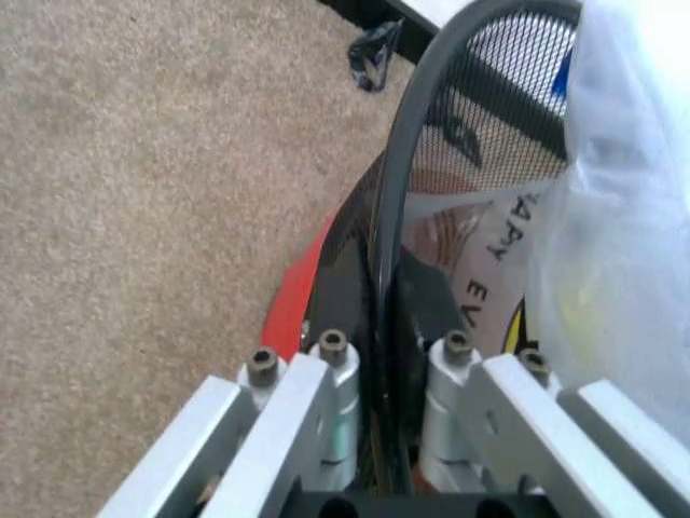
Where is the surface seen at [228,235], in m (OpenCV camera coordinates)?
(-0.109, -0.019, 0.334)

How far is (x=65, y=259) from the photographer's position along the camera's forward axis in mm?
272

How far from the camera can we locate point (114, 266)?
287 millimetres

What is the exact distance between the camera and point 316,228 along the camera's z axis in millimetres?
379

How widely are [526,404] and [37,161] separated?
0.36 metres

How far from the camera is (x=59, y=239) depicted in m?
0.27

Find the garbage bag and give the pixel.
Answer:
(624,216)

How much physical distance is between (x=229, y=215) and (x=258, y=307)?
0.237ft

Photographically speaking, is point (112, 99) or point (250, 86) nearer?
point (112, 99)

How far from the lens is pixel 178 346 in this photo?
0.987 ft

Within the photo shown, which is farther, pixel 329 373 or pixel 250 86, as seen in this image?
pixel 250 86

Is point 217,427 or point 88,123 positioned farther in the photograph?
point 88,123

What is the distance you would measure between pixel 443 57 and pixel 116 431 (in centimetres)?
30.1

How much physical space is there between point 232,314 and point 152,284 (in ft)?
0.23

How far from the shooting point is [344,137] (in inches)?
16.23

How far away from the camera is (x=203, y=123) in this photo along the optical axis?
0.34m

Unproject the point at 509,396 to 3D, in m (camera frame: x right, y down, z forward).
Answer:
(0.032, 0.020, 0.068)

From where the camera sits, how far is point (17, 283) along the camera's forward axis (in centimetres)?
25.7
